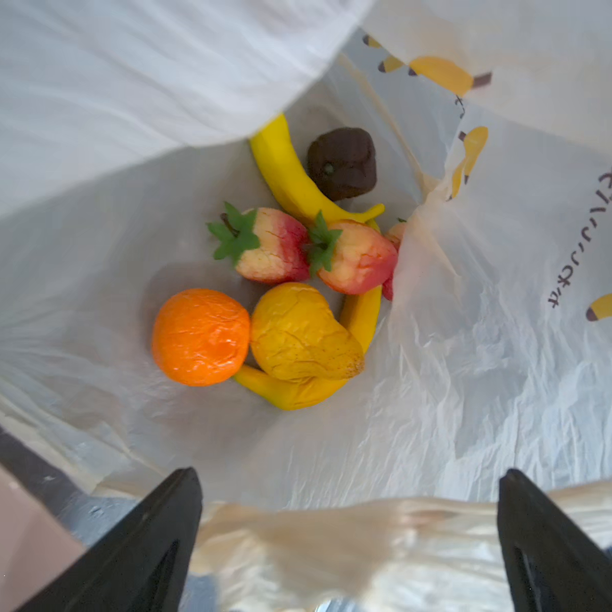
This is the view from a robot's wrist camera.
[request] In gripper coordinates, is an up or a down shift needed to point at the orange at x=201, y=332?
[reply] Move down.
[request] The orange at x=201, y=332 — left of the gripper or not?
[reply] yep
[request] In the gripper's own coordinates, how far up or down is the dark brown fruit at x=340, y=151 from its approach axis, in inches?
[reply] Shift 2.5 in up.
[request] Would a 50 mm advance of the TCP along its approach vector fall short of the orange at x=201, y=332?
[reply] yep
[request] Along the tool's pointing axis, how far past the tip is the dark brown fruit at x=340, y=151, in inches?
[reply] 8.7 in more.
